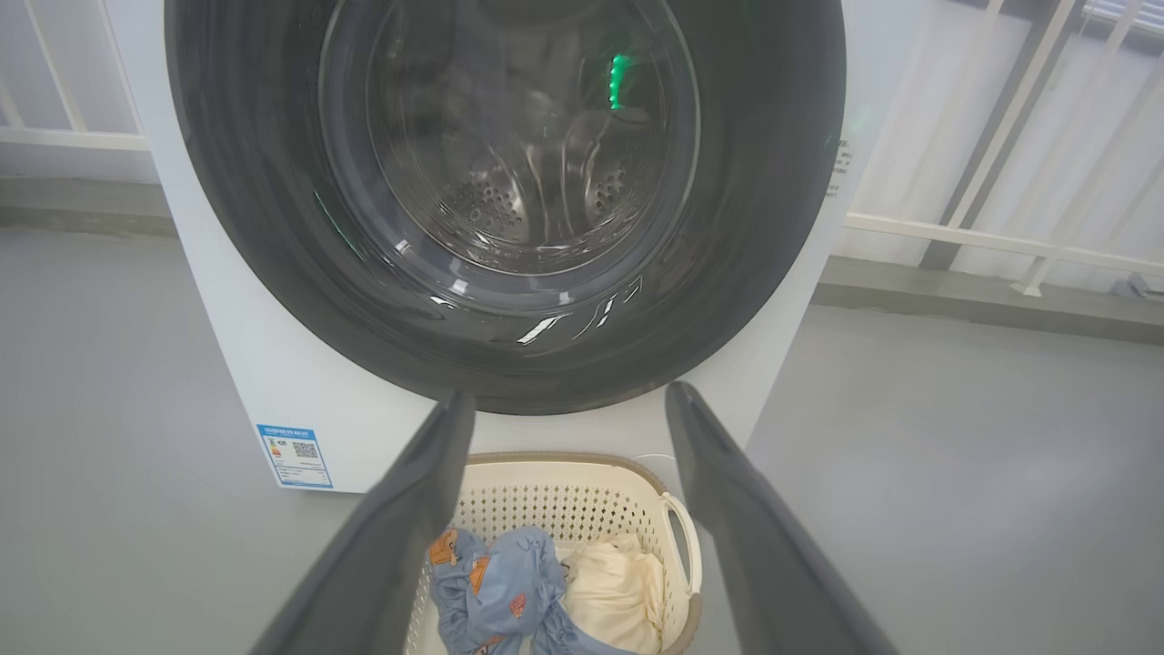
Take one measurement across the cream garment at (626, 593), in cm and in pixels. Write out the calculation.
Actual size ≈ 9.9 cm
Edge pixels: (566, 591), (662, 595)
Size in pixels = √((662 - 566)² + (595 - 591)²) = 96 px
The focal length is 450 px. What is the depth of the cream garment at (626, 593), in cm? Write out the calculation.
Depth = focal length × actual size / size in pixels = 450 × 9.9 / 96 = 46.4 cm
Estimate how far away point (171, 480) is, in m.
0.58
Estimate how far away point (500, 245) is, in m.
0.45
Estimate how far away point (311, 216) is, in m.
0.37
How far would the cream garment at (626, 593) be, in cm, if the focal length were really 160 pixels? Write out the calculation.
Depth = focal length × actual size / size in pixels = 160 × 9.9 / 96 = 16.5 cm
